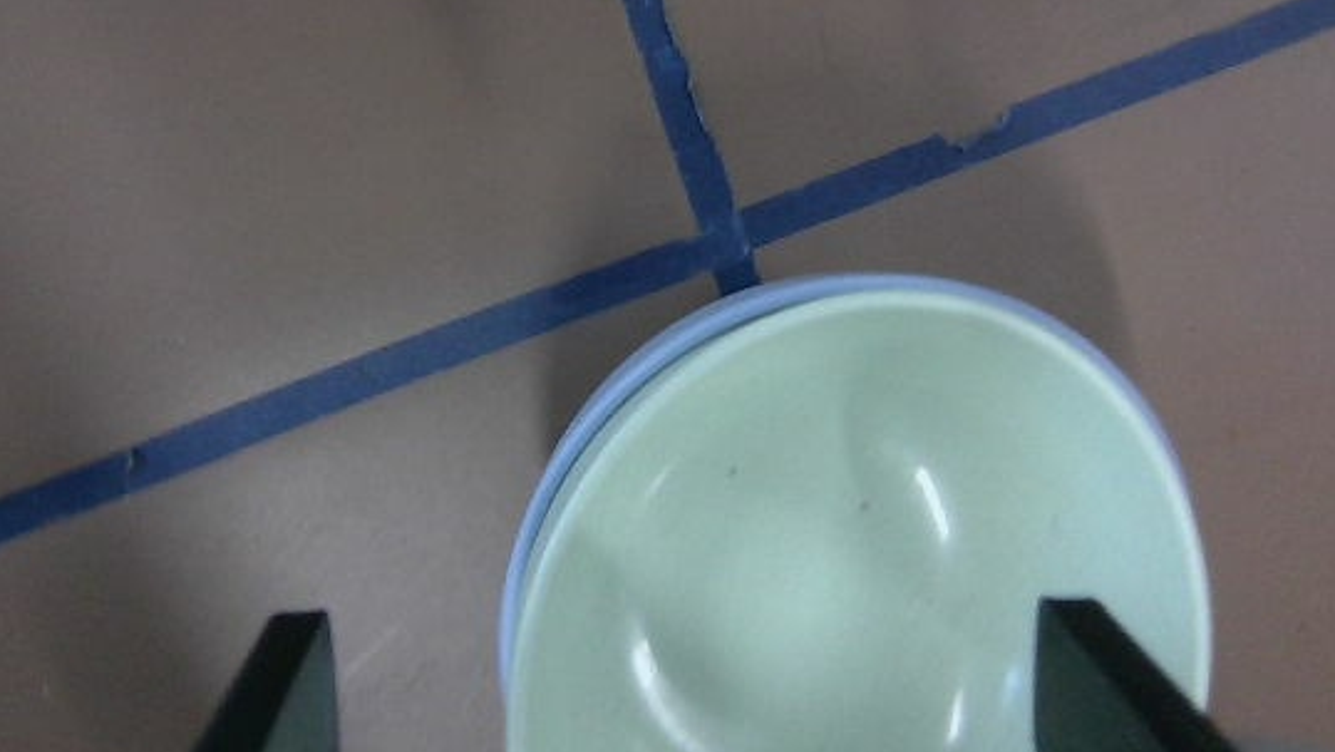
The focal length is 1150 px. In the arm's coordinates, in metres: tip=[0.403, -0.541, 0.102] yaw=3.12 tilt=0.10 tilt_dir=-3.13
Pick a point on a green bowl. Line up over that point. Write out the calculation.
Green bowl: pixel (792, 564)
Where the gripper would land: (598, 419)
Gap right in the picture ~ 0.044 m
Gap up in the picture ~ -0.035 m
Picture right, in the arm's axes = (cos(yaw), sin(yaw)) = (cos(3.12), sin(3.12)) = (-1.000, 0.022)
Picture up, in the arm's axes = (-sin(yaw), cos(yaw)) = (-0.022, -1.000)
Move = gap right * picture right + gap up * picture up = 0.044 * (-1.000, 0.022) + (-0.035) * (-0.022, -1.000) = (-0.043, 0.036) m
Goal = tip + move = (0.403, -0.541) + (-0.043, 0.036) = (0.360, -0.505) m
Length of the move = sqrt((-0.043)**2 + 0.036**2) = 0.056 m
Already lined up (within 0.02 m)? 0.056 >= 0.02, so no
